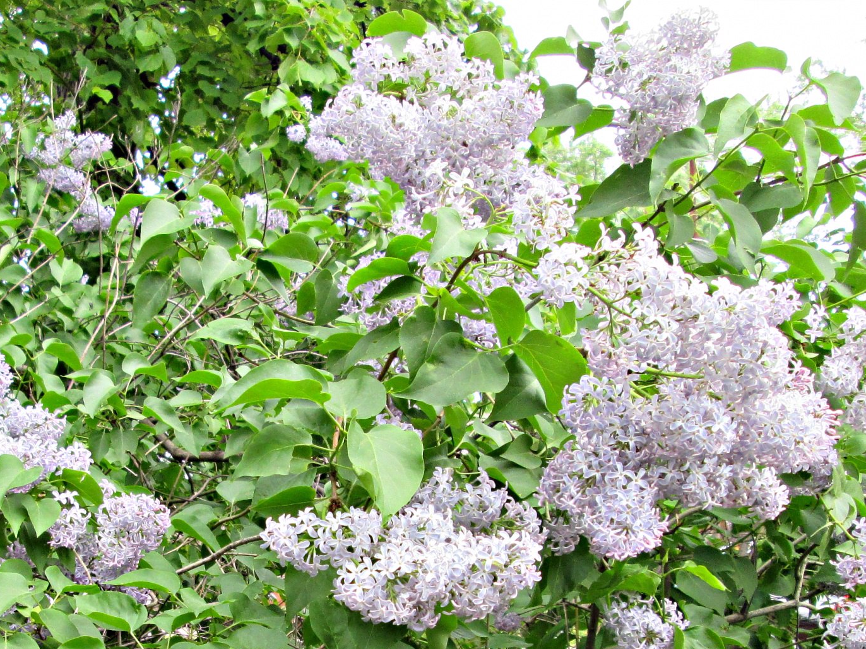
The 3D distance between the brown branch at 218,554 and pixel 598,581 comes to 30.4 centimetres.
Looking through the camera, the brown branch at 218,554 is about 93.7 centimetres away.
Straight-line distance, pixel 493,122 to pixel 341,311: 23.0 centimetres.
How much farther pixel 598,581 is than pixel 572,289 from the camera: 12.2 centimetres.
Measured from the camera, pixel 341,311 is 103.3 centimetres away.
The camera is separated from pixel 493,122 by 90.7 centimetres.
